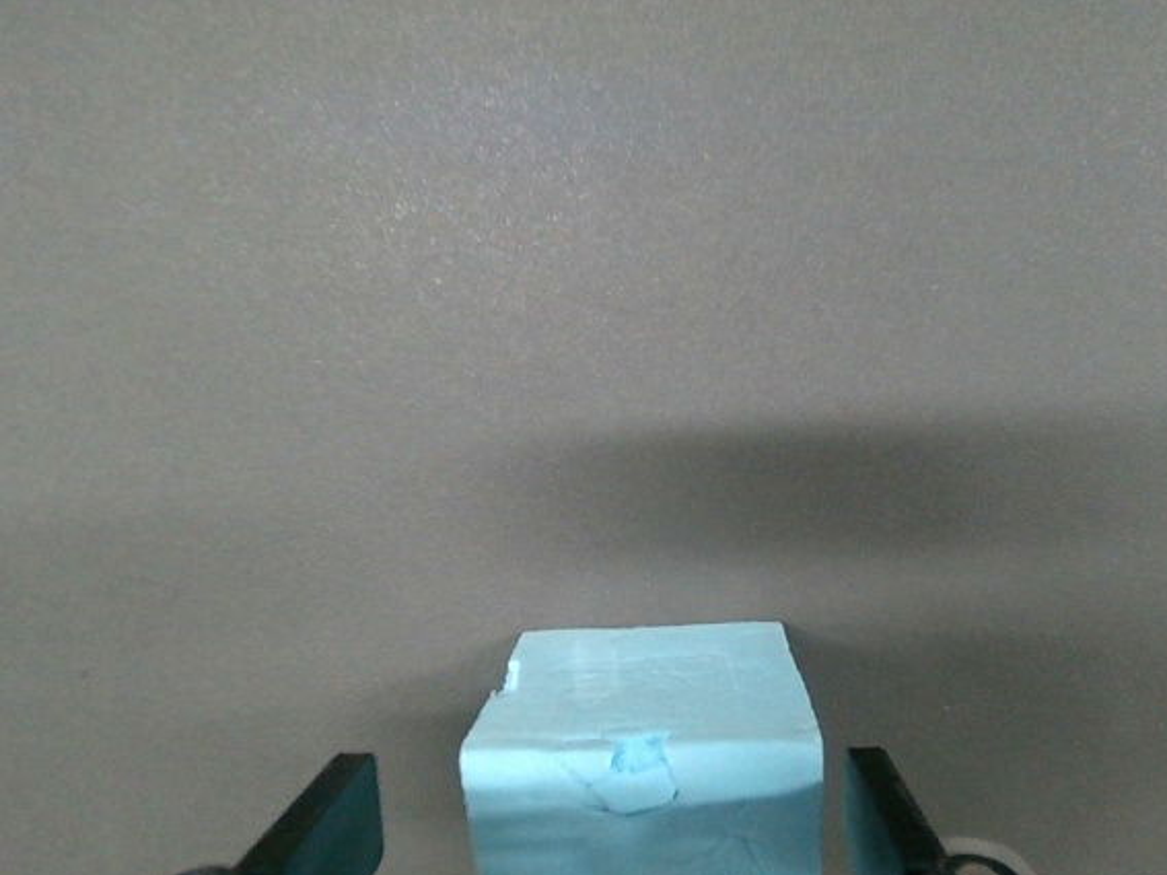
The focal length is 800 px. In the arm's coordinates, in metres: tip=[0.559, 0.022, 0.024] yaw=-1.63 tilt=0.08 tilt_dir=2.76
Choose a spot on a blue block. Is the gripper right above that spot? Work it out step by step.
Blue block: pixel (641, 820)
Where the gripper would land: (615, 802)
Offset right in the image: about 0.007 m
Offset up in the image: about 0.014 m (measured in the arm's xy plane; from this camera angle, the point appears below the landing spot)
Image right, in the arm's axes = (cos(yaw), sin(yaw)) = (cos(-1.63), sin(-1.63)) = (-0.059, -0.998)
Image up, in the arm's axes = (-sin(yaw), cos(yaw)) = (0.998, -0.059)
Move = offset right * image right + offset up * image up = 0.007 * (-0.059, -0.998) + 0.014 * (0.998, -0.059) = (0.014, -0.008) m
New position = tip + move = (0.559, 0.022) + (0.014, -0.008) = (0.573, 0.014) m
Length of the move = sqrt(0.014^2 + (-0.008)^2) = 0.016 m
Lined up (within 0.02 m)? 0.016 < 0.02, so yes
